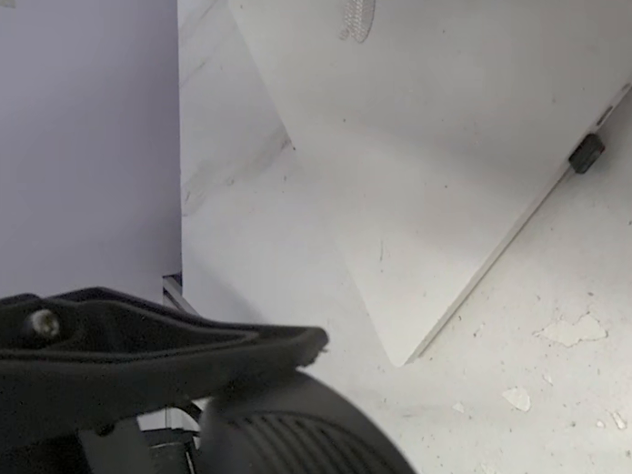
How much extra distance from the camera does point [180, 175] have compared with point [393, 19]? I need it in meters. Tell me briefly. Just about 0.390 m.
